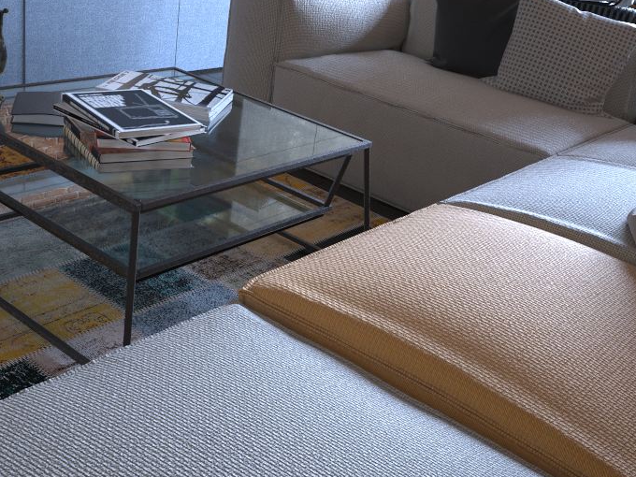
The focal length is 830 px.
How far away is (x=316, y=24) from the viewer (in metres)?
3.04

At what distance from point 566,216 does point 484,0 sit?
1465mm

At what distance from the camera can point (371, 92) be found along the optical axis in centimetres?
280

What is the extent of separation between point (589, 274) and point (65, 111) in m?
1.13

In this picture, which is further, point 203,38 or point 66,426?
point 203,38

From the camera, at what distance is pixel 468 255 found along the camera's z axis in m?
1.57

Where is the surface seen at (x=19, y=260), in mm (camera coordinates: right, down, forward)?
(-760, 55, 2138)

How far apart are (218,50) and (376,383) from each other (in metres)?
3.17

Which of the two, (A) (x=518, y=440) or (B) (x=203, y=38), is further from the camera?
(B) (x=203, y=38)

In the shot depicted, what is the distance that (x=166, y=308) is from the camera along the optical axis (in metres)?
2.02

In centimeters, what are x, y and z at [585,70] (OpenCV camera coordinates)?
(92, -58, 282)

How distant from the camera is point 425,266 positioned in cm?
152

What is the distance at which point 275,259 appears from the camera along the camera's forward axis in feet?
7.69

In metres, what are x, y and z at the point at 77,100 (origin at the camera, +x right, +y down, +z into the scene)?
(-0.52, -0.30, 1.79)

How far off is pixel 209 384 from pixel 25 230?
4.40ft

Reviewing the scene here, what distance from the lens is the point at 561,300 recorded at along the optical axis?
1441 millimetres

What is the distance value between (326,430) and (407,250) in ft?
1.94

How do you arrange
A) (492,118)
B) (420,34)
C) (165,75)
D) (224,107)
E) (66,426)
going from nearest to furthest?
(66,426)
(224,107)
(165,75)
(492,118)
(420,34)

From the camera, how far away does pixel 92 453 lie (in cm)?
98

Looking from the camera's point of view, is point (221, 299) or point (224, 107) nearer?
point (221, 299)

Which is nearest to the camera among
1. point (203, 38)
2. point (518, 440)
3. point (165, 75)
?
point (518, 440)

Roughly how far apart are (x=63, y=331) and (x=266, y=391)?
0.89m

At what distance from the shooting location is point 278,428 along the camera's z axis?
1.05m
